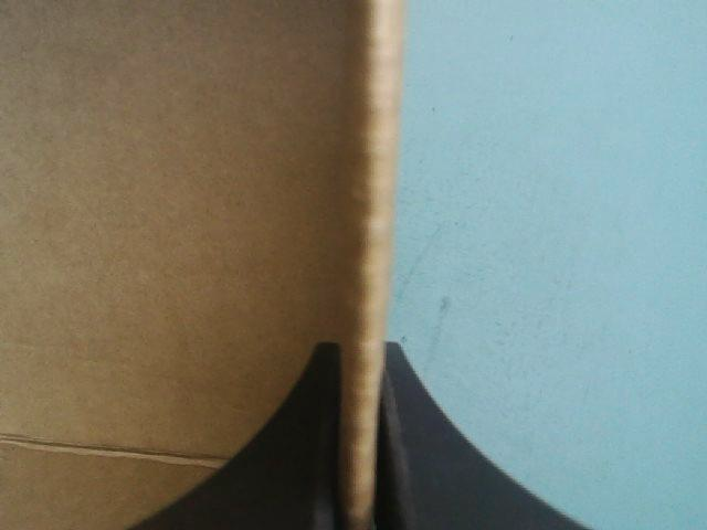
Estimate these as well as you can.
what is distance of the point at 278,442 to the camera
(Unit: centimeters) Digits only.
8.0
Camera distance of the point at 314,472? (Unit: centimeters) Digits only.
7.2
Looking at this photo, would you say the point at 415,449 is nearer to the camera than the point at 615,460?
Yes.
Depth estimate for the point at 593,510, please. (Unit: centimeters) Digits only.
36.0
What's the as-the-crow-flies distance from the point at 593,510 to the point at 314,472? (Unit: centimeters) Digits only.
36.1
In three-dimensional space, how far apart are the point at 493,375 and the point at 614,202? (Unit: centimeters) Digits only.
15.9
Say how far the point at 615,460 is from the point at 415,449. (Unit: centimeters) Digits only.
35.4
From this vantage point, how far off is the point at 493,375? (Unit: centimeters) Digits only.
37.3
